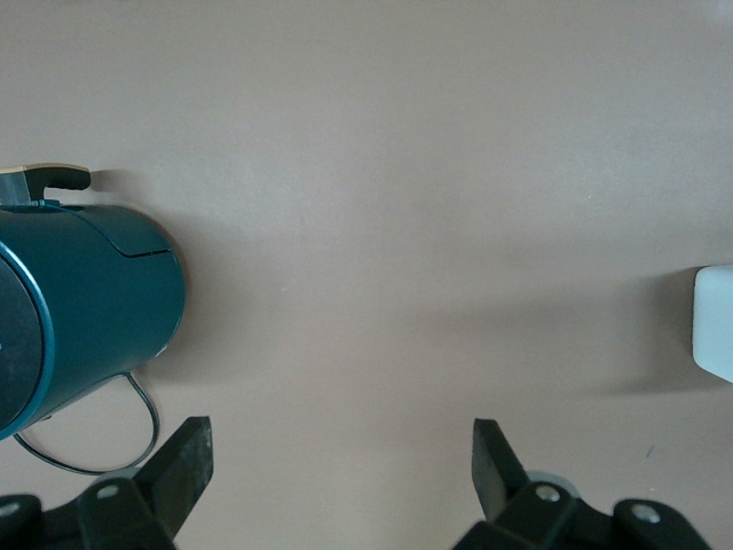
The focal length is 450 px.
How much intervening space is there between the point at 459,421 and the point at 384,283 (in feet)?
0.736

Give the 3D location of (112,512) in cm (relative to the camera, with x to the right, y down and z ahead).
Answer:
(-5.7, 5.2, 9.8)

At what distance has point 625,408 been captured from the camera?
2.035ft

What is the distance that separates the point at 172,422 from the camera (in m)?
0.643

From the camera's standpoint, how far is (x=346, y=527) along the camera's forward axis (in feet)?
2.150

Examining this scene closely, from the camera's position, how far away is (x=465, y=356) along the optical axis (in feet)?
2.027

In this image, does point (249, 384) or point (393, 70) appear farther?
point (249, 384)

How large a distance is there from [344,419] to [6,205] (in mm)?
475

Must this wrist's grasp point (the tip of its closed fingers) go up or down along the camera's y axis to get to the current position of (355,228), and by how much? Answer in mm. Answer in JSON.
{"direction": "up", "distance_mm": 131}

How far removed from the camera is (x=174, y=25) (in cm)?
57.3

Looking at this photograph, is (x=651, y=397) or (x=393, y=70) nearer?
(x=393, y=70)

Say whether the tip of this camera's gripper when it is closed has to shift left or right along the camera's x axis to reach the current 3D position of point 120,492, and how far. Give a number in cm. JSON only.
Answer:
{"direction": "left", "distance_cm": 4.9}

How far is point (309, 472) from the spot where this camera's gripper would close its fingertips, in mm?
535

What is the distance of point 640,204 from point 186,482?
2.085 ft

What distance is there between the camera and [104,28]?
57.6cm

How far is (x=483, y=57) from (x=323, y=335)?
0.423 meters

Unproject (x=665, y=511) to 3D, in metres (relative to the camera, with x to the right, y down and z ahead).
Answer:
(0.063, 0.049, 0.094)

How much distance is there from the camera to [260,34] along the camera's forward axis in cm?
57.1

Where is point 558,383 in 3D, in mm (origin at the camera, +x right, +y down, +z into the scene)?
(263, 145, 618)

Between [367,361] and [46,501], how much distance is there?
21.02 inches

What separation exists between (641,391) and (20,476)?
3.007ft

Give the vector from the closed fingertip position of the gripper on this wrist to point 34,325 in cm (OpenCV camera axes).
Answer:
(-26.9, -2.4, 20.2)

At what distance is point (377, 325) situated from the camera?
2.021 feet

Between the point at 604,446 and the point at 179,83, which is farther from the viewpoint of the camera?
the point at 604,446

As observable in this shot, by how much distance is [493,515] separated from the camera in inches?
4.98
